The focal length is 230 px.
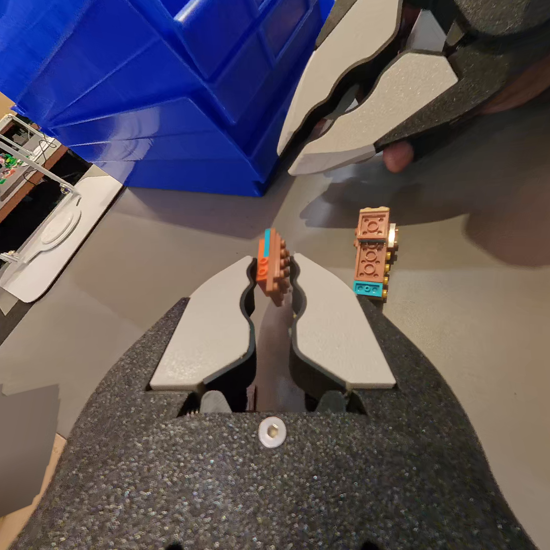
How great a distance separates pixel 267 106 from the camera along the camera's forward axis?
18.9 cm

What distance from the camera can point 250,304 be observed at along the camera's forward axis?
10.4 centimetres

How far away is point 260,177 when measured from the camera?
7.48 inches

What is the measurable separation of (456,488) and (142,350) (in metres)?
0.082

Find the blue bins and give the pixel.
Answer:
(154, 89)

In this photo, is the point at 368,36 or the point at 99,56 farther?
the point at 99,56

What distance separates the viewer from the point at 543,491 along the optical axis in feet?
0.296

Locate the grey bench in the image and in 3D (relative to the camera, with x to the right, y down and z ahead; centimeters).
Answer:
(166, 267), at (-11.1, -0.7, 23.7)

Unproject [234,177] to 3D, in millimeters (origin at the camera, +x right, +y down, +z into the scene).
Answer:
(-37, -88, 209)

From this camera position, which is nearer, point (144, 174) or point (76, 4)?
point (76, 4)

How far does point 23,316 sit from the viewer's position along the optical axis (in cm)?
30.0

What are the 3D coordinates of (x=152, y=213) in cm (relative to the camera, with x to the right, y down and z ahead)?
(-15.6, -7.9, 29.4)

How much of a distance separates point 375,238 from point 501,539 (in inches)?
4.51

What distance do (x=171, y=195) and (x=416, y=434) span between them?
32.7 cm

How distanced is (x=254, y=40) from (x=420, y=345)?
0.709 ft

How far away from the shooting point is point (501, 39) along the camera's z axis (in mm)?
96

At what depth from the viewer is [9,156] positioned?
1404 millimetres

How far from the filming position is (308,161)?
0.146 metres

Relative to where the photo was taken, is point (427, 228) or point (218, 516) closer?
point (218, 516)
